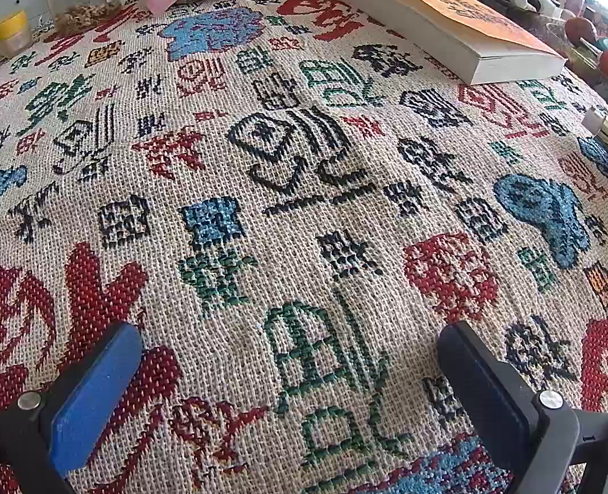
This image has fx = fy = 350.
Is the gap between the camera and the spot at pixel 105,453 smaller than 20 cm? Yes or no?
Yes.
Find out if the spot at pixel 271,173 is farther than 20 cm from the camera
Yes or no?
No.
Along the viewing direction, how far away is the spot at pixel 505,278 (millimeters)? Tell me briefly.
From the viewpoint of this photo, the spot at pixel 505,278 is 125 mm away.
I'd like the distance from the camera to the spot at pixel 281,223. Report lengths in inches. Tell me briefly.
From where the picture was taken, the spot at pixel 281,223 is about 5.3 in away.
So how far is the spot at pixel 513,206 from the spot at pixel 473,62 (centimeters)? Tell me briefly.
Going straight from the spot at pixel 513,206 to the spot at pixel 473,62 covers 11.0 cm.
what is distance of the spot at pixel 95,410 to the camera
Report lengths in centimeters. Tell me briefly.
The spot at pixel 95,410 sits 7.4 cm from the camera.
